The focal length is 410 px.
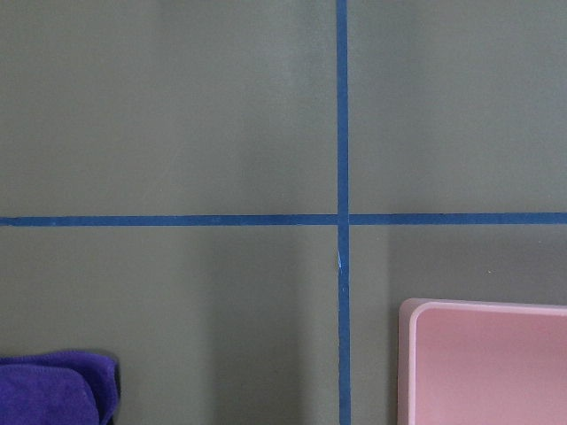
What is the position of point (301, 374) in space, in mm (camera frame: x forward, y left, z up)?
(375, -16, -150)

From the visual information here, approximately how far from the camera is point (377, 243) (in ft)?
1.233

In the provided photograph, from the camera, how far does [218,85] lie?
1.336ft

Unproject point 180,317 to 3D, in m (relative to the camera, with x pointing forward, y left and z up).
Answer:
(0.393, 0.100, -0.102)

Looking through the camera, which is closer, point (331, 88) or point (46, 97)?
point (331, 88)

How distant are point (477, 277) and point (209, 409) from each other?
27.3 centimetres

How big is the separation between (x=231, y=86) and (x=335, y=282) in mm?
215

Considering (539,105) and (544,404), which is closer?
(544,404)

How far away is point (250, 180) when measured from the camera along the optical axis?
0.396 metres

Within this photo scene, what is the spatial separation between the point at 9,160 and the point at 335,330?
1.235 ft

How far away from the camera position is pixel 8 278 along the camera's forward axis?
16.47 inches

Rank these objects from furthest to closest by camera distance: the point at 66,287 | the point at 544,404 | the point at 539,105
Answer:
1. the point at 66,287
2. the point at 539,105
3. the point at 544,404

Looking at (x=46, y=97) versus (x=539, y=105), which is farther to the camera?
(x=46, y=97)

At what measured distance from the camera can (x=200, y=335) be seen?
0.389 metres

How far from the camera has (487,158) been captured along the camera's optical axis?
37.0cm

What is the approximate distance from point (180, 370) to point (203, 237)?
5.03 inches

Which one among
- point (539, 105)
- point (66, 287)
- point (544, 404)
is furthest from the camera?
point (66, 287)

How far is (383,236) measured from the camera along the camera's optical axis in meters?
0.376

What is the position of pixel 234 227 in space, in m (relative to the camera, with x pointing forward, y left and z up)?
(0.394, 0.048, -0.016)

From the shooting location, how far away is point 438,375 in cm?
35.5

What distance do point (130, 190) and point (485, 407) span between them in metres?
0.380

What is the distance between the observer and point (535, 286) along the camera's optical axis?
356 mm

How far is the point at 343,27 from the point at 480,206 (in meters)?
0.213
